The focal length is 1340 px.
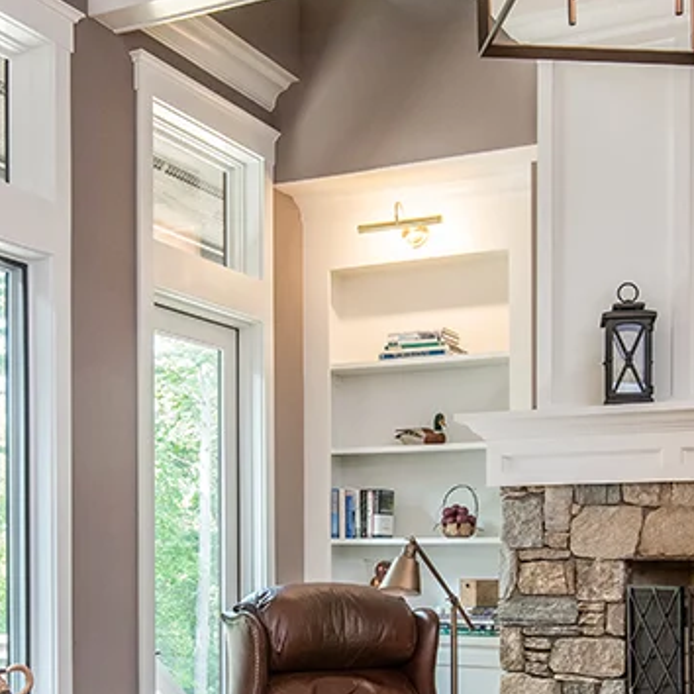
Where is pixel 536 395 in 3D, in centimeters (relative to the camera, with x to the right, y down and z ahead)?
(73, 19, 519)

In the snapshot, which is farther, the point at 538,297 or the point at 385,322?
the point at 385,322

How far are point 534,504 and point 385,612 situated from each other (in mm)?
703

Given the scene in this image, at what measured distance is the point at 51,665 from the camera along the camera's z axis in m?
4.32

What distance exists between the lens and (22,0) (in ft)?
14.3

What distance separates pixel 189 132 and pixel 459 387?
1.69m

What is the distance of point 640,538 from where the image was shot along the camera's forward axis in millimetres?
4696

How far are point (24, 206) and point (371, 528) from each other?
240 centimetres

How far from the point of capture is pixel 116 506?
4744mm

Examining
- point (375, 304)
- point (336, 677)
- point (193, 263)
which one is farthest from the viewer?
point (375, 304)

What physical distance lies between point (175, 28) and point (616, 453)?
2.31m

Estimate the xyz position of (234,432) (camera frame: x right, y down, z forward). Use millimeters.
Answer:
(-493, 373, 5825)

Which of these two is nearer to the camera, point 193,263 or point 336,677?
point 336,677

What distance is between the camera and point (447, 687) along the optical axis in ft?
18.8

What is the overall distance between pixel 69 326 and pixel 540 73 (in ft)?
6.40

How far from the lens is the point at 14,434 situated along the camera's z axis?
174 inches

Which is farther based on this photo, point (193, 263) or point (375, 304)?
point (375, 304)

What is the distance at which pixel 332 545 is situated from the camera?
611cm

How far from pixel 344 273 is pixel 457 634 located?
1762mm

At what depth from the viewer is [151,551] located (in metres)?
4.89

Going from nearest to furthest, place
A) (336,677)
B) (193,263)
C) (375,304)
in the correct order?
1. (336,677)
2. (193,263)
3. (375,304)

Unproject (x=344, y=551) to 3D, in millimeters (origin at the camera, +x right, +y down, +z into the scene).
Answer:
(-15, 945, 6147)

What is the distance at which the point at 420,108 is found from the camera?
5711mm
